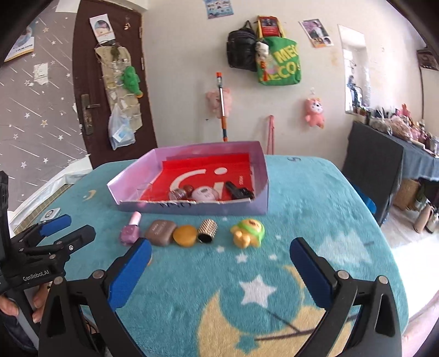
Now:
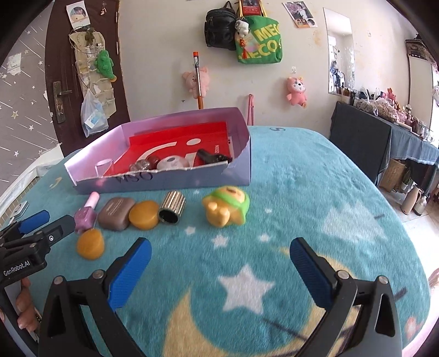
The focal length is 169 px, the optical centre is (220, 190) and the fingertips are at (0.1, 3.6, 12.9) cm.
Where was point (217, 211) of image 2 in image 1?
[241, 238]
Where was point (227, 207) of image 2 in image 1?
[248, 235]
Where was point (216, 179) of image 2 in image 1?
[240, 210]
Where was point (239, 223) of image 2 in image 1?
[256, 246]
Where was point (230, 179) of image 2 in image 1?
[251, 210]
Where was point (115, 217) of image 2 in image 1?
[160, 236]
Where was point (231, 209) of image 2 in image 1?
[251, 237]
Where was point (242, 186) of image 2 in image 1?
[260, 216]
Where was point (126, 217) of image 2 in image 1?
[170, 237]
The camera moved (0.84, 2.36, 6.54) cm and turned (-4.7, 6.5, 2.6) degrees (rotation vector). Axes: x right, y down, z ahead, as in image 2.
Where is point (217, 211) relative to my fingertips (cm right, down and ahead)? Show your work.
Match in image 1: (241, 238)
Lens distortion: too large to triangulate
Depth by eye ≈ 14.7 cm
Right of the camera = (x − centre x) × depth ÷ focal length = (217 − 220) × 14.7 ÷ 169 = -0.3 cm
Down from the camera = (y − centre y) × depth ÷ focal length = (211 − 190) × 14.7 ÷ 169 = 1.8 cm
From the fingertips = (right, down, depth) − fingertips = (-0.3, 1.8, 14.7) − (0.1, 3.6, 12.9) = (-0.4, -1.8, 1.8) cm
If I closed now, would that point be between the fingertips? no
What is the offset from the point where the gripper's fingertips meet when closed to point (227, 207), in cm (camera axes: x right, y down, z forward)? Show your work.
Match in image 1: (248, 235)
Lens distortion: too large to triangulate
Depth by eye ≈ 14.9 cm
Right of the camera = (x − centre x) × depth ÷ focal length = (227 − 220) × 14.9 ÷ 169 = 0.6 cm
Down from the camera = (y − centre y) × depth ÷ focal length = (207 − 190) × 14.9 ÷ 169 = 1.5 cm
From the fingertips = (right, down, depth) − fingertips = (0.6, 1.5, 14.9) − (0.1, 3.6, 12.9) = (0.5, -2.1, 2.0) cm
If I closed now, would that point be between the fingertips? no
